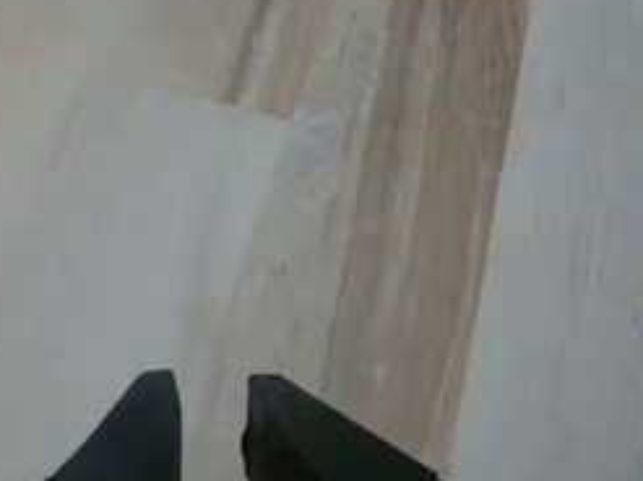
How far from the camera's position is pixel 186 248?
161mm

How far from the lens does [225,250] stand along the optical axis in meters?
0.163

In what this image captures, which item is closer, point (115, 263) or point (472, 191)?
point (115, 263)

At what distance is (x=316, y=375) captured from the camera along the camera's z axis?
0.501 ft

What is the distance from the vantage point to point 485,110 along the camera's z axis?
0.631 ft

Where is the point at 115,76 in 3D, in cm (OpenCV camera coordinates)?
(-4.5, -3.6, 18.1)

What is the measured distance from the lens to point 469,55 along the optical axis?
0.657 feet

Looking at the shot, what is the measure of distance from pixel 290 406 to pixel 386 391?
0.062 meters

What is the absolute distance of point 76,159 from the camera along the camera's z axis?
0.168 metres

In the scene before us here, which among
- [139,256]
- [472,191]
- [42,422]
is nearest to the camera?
[42,422]

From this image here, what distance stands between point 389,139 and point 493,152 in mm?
21

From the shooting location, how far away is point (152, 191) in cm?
16.7

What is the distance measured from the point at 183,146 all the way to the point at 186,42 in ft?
0.097

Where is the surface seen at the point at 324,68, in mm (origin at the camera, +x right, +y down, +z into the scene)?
(0, -38, 191)

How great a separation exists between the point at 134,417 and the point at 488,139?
0.399 ft

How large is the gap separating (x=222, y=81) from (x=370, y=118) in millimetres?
33

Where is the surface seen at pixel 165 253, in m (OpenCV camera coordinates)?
(-0.030, 0.002, 0.160)

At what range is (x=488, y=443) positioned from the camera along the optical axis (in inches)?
5.98

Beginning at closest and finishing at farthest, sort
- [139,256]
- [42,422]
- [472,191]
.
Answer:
1. [42,422]
2. [139,256]
3. [472,191]

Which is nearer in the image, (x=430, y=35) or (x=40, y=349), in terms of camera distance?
(x=40, y=349)

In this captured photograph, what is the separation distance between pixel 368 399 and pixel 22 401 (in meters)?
0.061

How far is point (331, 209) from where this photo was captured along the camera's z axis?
172 mm

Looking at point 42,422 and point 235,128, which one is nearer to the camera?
point 42,422
